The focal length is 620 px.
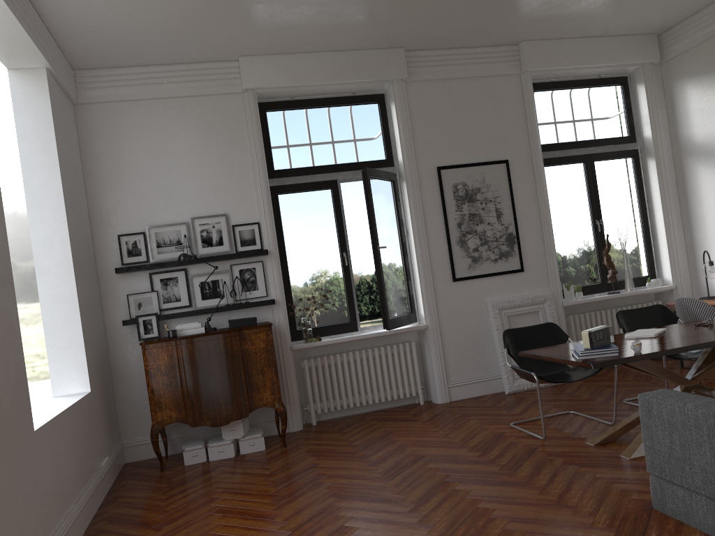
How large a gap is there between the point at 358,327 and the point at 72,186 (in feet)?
10.8

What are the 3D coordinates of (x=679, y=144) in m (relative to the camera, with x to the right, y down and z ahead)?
(3.96, -1.68, 7.62)

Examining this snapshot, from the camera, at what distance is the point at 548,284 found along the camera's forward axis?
24.0ft

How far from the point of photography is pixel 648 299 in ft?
26.4

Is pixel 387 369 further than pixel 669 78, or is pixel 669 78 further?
pixel 669 78

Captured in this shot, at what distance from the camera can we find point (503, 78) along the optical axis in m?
7.27

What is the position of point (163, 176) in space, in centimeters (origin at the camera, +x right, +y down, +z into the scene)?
(-201, -109, 640)

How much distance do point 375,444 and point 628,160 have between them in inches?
199

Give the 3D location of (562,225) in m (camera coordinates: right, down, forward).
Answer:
(2.55, -0.70, 7.69)

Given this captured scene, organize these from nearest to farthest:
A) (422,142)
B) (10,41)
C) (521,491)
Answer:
(521,491) < (10,41) < (422,142)

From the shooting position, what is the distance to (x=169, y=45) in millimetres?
5973

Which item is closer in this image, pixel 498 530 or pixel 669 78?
pixel 498 530

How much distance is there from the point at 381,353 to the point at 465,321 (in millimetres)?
1028

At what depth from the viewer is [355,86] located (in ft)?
22.8

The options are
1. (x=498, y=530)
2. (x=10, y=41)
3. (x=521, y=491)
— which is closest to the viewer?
(x=498, y=530)

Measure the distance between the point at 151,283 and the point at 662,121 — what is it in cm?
640

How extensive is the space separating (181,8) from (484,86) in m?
3.56

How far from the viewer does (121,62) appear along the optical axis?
6.21 metres

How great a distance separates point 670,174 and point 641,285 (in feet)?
4.68

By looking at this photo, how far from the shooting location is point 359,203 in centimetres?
1029

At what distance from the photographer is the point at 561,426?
17.6ft

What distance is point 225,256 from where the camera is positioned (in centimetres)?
634

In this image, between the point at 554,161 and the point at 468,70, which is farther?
the point at 554,161
